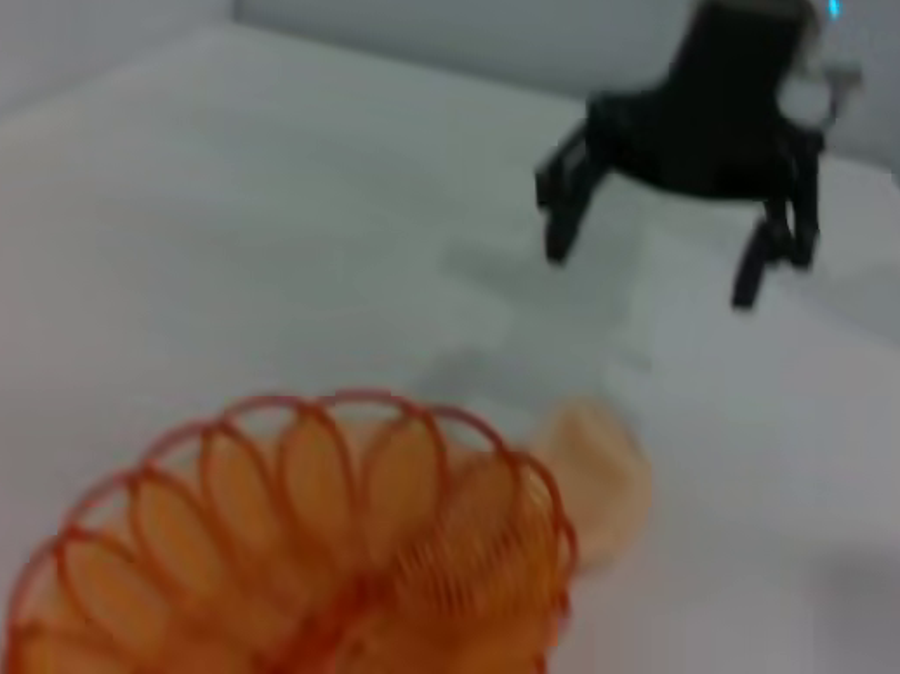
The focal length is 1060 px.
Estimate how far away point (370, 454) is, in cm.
36.5
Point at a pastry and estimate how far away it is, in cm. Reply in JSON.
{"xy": [595, 468], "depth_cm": 42.4}
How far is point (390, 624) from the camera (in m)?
0.324
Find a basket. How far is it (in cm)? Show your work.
Pixel: (310, 553)
Edge pixels: (58, 532), (574, 532)
Span in pixels = 574 - 58 = 516 px
True span ~ 15.7 cm
Distance = focal length * true span / span in pixels = 1060 * 15.7 / 516 = 32.3 cm
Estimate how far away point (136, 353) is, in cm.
45.9
